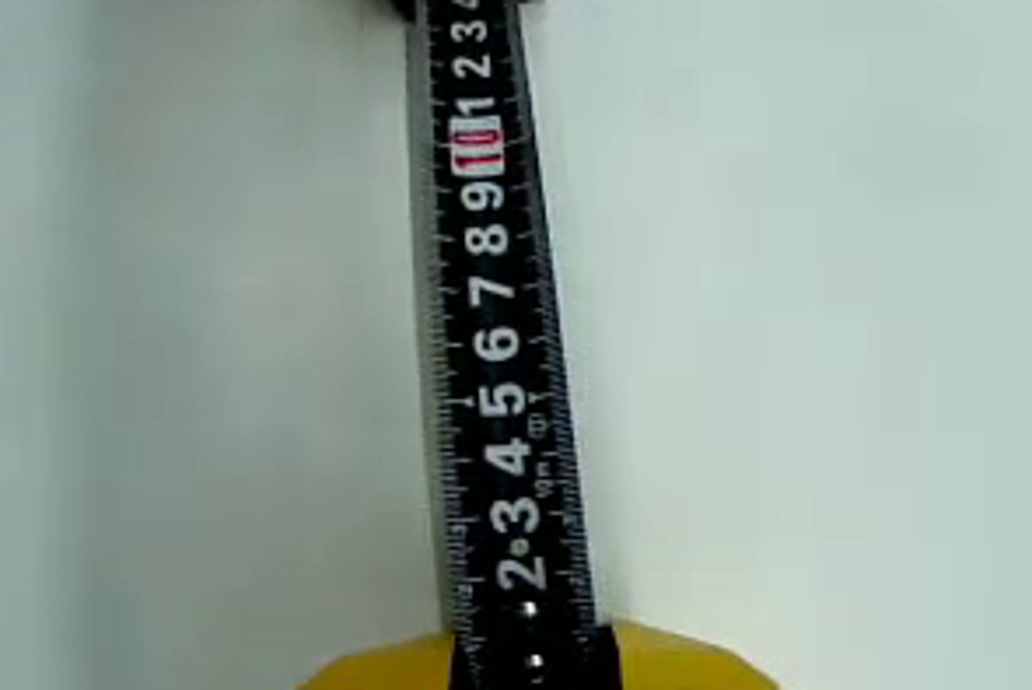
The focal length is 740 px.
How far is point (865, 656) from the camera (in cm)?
12.1
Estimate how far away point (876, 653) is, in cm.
12.1
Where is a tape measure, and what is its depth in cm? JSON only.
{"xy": [498, 387], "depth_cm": 12.8}
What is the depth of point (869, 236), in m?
0.147
